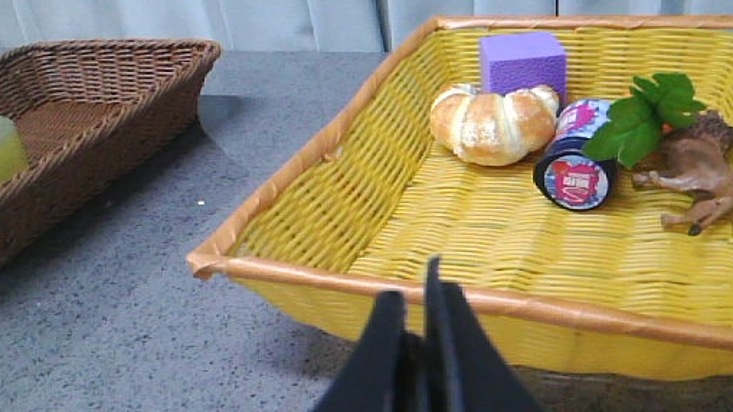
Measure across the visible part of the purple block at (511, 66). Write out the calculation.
True size ~ 6.3 cm
Opposite edges: (481, 66), (566, 66)
Size in pixels = 566 - 481 = 85 px
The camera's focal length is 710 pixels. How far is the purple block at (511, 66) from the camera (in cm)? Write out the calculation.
Distance from the camera = focal length * true size / size in pixels = 710 * 6.3 / 85 = 52.6 cm
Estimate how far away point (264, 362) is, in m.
0.378
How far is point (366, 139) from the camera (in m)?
0.505
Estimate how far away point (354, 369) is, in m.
0.087
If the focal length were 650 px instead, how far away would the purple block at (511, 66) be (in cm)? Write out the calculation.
Distance from the camera = focal length * true size / size in pixels = 650 * 6.3 / 85 = 48.2 cm
